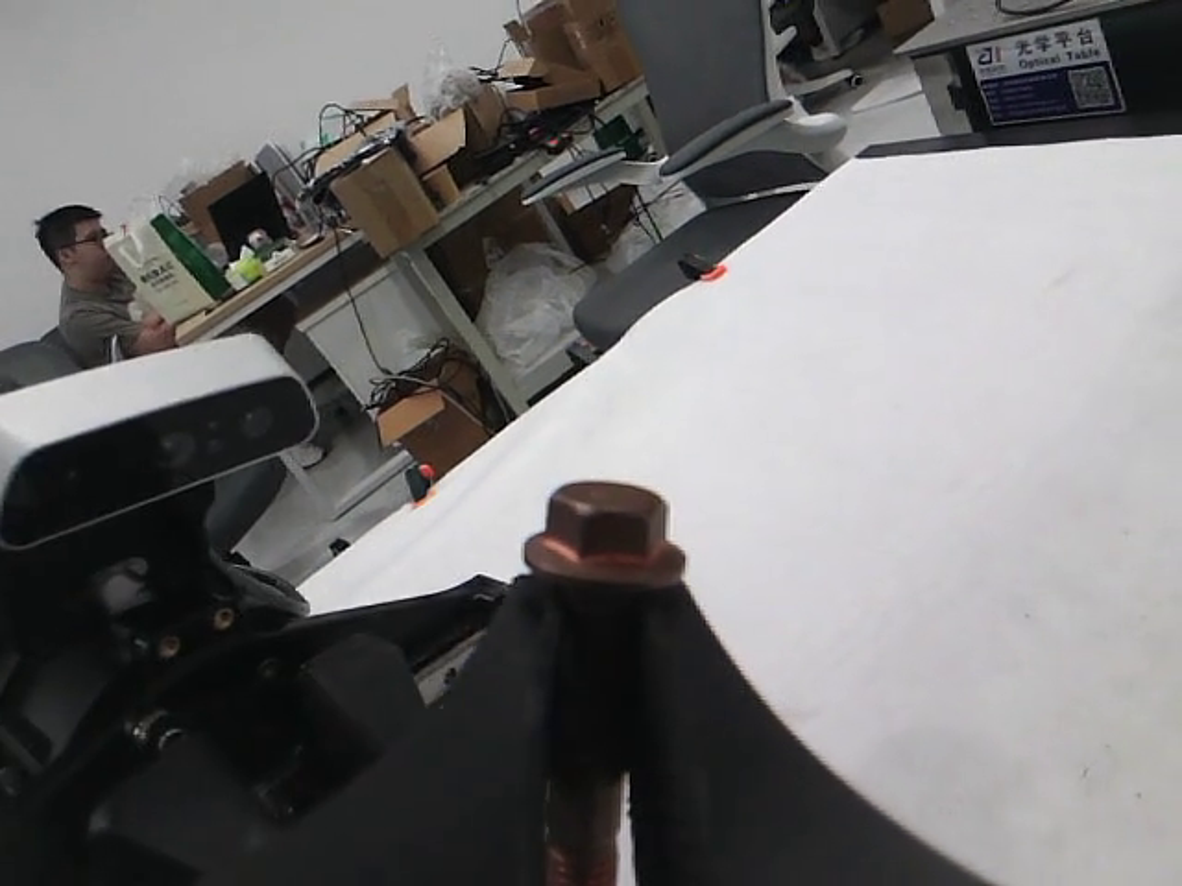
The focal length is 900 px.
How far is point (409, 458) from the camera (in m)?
2.57
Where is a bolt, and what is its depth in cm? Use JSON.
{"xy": [604, 526], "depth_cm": 10.4}
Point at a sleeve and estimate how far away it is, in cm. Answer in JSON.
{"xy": [87, 323], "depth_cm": 270.7}
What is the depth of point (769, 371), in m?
0.54
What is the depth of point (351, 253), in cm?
248.4
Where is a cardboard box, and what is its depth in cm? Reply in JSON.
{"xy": [383, 198], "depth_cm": 197.2}
